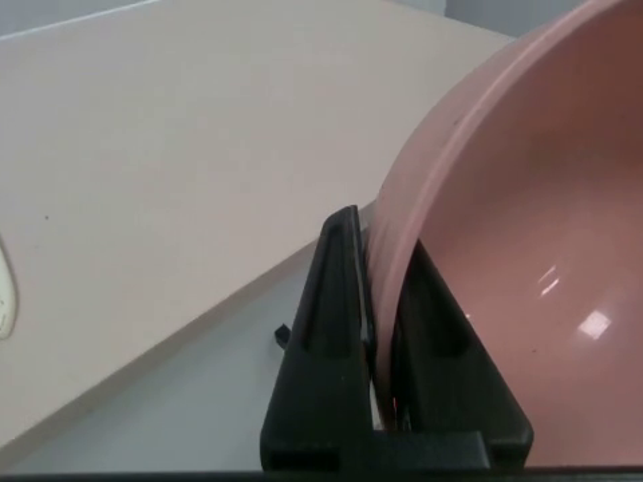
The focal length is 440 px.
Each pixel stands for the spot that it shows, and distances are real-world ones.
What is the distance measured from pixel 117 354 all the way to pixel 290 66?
443 millimetres

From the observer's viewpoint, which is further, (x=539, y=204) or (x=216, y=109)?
(x=216, y=109)

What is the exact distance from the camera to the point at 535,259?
150mm

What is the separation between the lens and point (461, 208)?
0.13m

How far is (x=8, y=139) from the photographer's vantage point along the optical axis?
43.7cm

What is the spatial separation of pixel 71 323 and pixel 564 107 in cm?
28.3

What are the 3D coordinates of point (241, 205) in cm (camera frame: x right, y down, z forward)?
(-6.4, -2.9, 35.5)

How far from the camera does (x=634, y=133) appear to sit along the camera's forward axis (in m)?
0.13

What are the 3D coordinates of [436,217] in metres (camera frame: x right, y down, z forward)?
(0.034, -0.007, 0.127)

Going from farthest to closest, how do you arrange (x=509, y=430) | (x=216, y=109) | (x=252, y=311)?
(x=216, y=109), (x=252, y=311), (x=509, y=430)

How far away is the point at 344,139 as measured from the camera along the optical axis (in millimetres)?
432

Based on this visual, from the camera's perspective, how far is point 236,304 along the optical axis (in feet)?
0.96

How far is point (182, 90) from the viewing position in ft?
1.71

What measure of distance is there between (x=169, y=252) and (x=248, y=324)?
0.275 feet

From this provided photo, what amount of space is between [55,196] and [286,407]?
0.38 meters

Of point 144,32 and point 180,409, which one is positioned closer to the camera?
point 180,409

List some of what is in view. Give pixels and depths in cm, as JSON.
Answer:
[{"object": "bowl", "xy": [579, 255], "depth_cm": 15.1}]

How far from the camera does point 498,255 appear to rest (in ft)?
0.48
